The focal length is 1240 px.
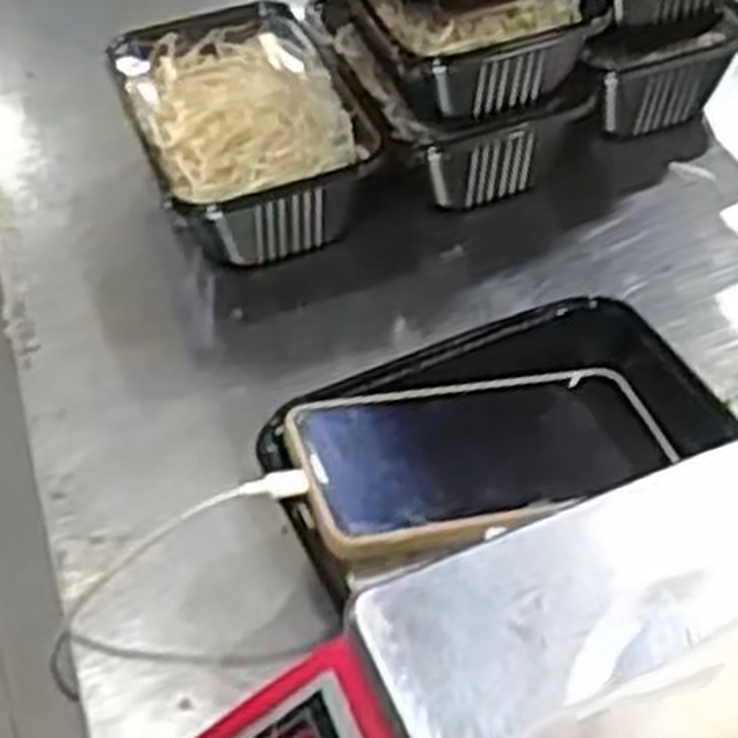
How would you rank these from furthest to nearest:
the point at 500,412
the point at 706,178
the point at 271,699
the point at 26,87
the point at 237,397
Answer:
the point at 26,87, the point at 706,178, the point at 237,397, the point at 500,412, the point at 271,699

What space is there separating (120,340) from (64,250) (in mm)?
95

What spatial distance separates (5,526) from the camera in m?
1.656

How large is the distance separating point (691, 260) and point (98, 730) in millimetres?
389

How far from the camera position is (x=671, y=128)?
752mm

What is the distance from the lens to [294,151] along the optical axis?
0.663 meters

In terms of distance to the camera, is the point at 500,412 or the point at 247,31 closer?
the point at 500,412

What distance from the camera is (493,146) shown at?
698mm

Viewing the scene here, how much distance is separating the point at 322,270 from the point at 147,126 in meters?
0.127

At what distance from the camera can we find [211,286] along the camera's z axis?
0.682 meters

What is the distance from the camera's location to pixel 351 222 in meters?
0.714

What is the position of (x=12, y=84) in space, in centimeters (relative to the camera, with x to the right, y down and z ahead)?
(-24.5, -19.6, 84.5)

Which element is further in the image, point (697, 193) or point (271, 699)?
point (697, 193)

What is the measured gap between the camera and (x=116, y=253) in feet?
2.343

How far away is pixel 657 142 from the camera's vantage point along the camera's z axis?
2.448 feet

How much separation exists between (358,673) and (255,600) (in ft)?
0.415

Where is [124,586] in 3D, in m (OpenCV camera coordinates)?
(-0.106, 0.094, 0.556)

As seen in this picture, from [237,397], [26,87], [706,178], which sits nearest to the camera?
[237,397]

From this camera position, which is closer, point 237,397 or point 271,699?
point 271,699

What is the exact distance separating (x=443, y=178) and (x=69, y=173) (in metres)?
0.241

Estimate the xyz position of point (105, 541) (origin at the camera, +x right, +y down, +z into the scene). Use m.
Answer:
(-0.120, 0.078, 0.577)

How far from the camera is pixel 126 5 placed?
3.070ft

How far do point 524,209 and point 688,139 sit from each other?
0.121m
